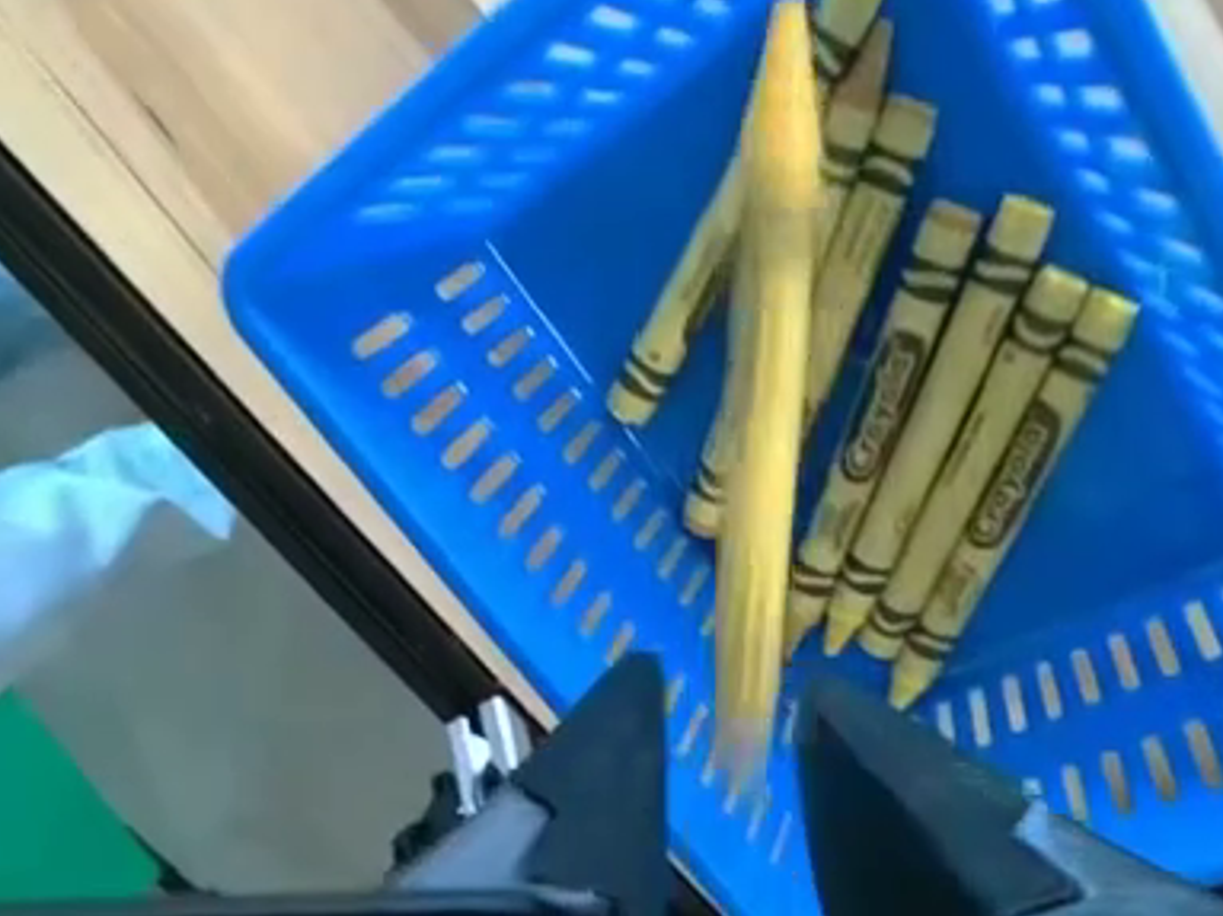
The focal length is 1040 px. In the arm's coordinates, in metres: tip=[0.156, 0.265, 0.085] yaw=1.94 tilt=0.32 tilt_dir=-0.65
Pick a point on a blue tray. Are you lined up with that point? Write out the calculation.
Blue tray: pixel (1218, 639)
Spot straight below the gripper: (855, 395)
Gap right in the picture ≈ 0.066 m
Gap up in the picture ≈ -0.034 m
Picture right, in the arm's axes = (cos(yaw), sin(yaw)) = (cos(1.94), sin(1.94)) = (-0.361, 0.933)
Picture up, in the arm's axes = (-sin(yaw), cos(yaw)) = (-0.933, -0.361)
Move = gap right × picture right + gap up × picture up = 0.066 × (-0.361, 0.933) + (-0.034) × (-0.933, -0.361) = (0.008, 0.074) m
New position = tip + move = (0.156, 0.265) + (0.008, 0.074) = (0.164, 0.339) m
Length of the move = √(0.008² + 0.074²) = 0.074 m
Lined up (within 0.02 m)? 0.074 ≥ 0.02, so no
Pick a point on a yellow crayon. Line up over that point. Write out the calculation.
Yellow crayon: pixel (946, 234)
Spot straight below the gripper: (855, 395)
Gap right in the picture ≈ 0.011 m
Gap up in the picture ≈ 0.029 m
Picture right, in the arm's axes = (cos(yaw), sin(yaw)) = (cos(1.94), sin(1.94)) = (-0.361, 0.933)
Picture up, in the arm's axes = (-sin(yaw), cos(yaw)) = (-0.933, -0.361)
Move = gap right × picture right + gap up × picture up = 0.011 × (-0.361, 0.933) + 0.029 × (-0.933, -0.361) = (-0.031, 0.000) m
New position = tip + move = (0.156, 0.265) + (-0.031, 0.000) = (0.125, 0.265) m
Length of the move = √((-0.031)² + 0.000²) = 0.031 m
Lined up already (within 0.02 m)? 0.031 ≥ 0.02, so no
